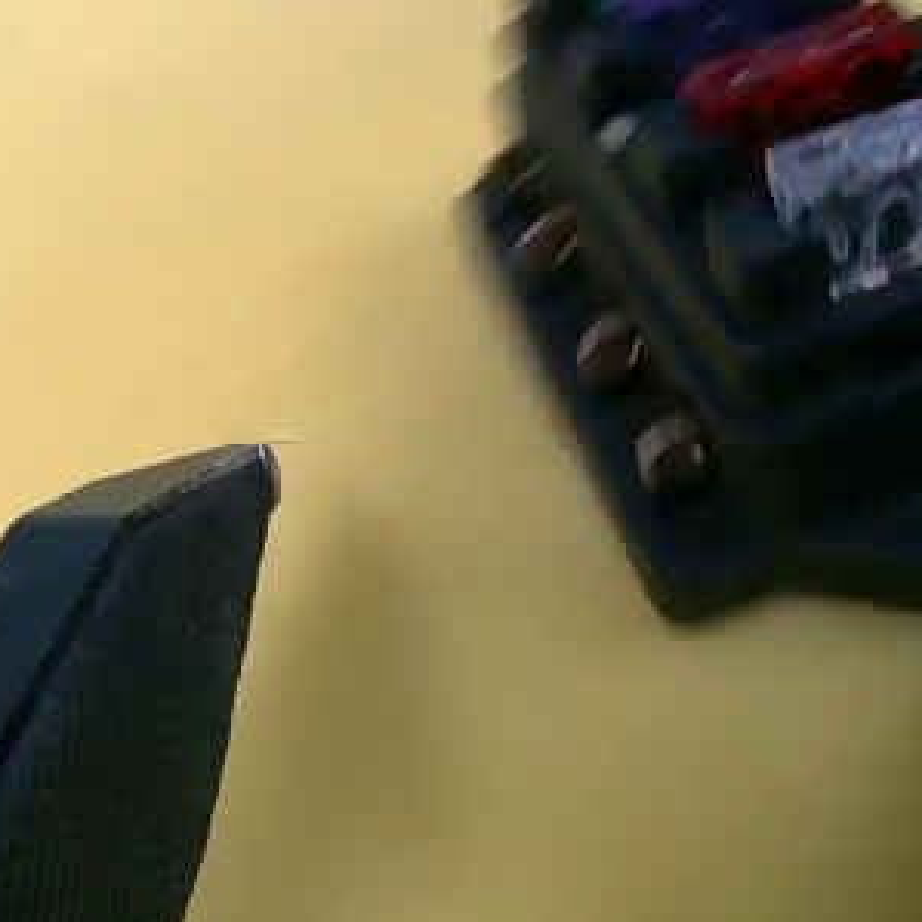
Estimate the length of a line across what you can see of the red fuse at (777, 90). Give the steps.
Physical size ≈ 2.1 cm
Endpoints: (695, 121), (921, 38)
Apparent size = √((921 − 695)² + (121 − 38)²) = 241 px
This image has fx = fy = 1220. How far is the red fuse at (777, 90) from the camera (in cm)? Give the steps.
Depth = focal length × physical size ÷ apparent size = 1220 × 2.1 ÷ 241 = 10.6 cm
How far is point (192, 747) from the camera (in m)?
0.080
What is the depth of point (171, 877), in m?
0.077
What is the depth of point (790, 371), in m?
0.094
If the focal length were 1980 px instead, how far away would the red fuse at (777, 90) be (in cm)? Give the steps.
Depth = focal length × physical size ÷ apparent size = 1980 × 2.1 ÷ 241 = 17.3 cm
